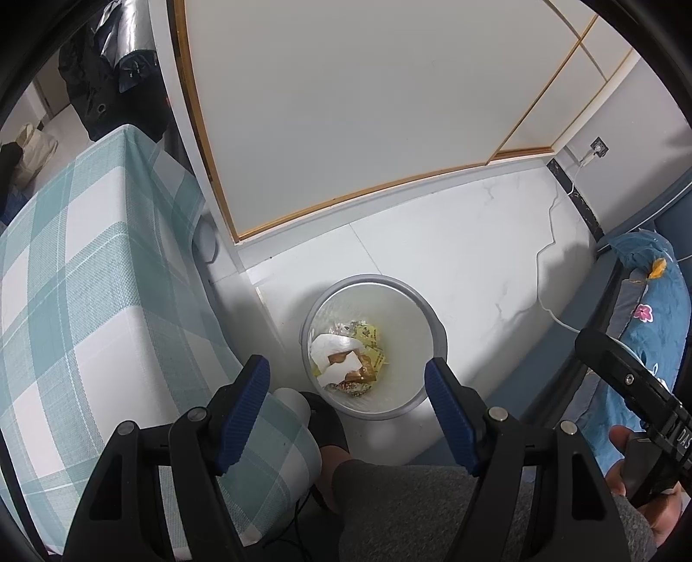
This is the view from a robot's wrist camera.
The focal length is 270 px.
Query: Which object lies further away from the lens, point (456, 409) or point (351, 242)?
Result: Point (351, 242)
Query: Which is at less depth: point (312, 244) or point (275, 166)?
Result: Point (275, 166)
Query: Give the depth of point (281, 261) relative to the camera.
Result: Approximately 23.6 inches
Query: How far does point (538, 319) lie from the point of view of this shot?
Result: Approximately 26.1 inches
